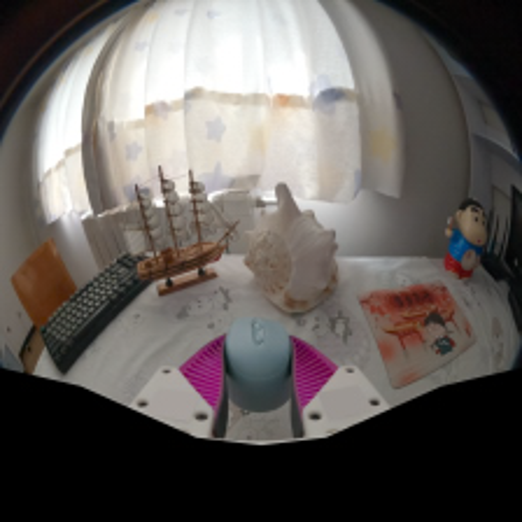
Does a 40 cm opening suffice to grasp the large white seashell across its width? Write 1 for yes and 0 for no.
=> 1
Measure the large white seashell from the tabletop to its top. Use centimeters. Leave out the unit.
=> 16
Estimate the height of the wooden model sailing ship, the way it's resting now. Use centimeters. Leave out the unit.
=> 20
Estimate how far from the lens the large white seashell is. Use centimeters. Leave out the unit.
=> 31
